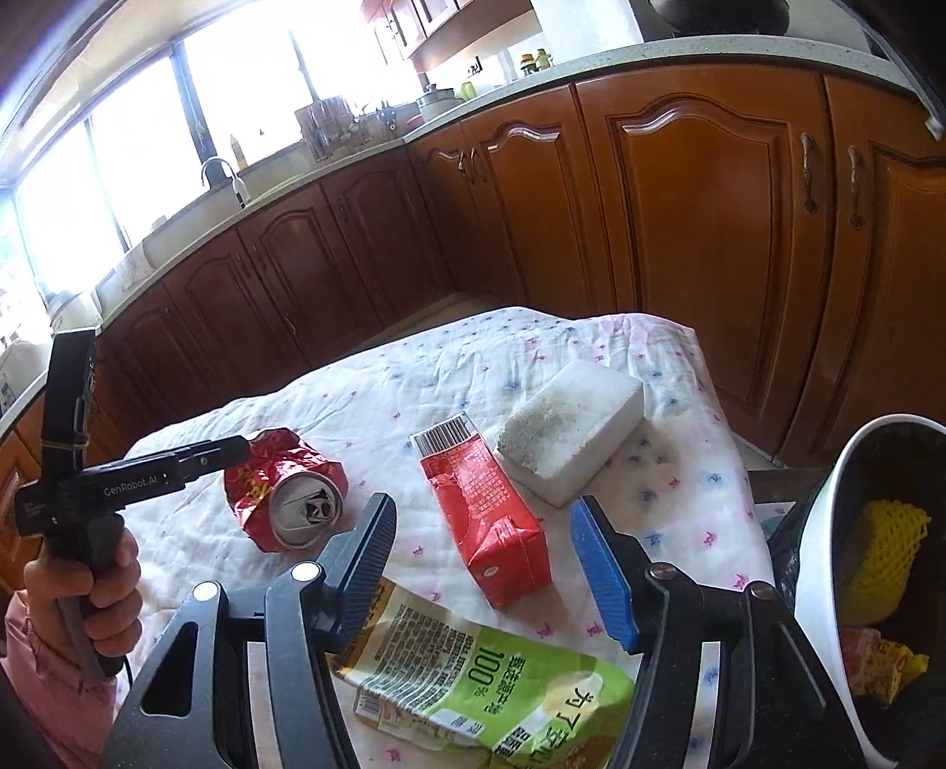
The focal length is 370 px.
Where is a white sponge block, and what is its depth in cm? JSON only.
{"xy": [568, 438], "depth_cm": 17.7}
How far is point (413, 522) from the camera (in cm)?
19.9
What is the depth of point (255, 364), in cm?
125.4
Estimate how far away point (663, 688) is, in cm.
4.2
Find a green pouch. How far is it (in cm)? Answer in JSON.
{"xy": [491, 681], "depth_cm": 10.3}
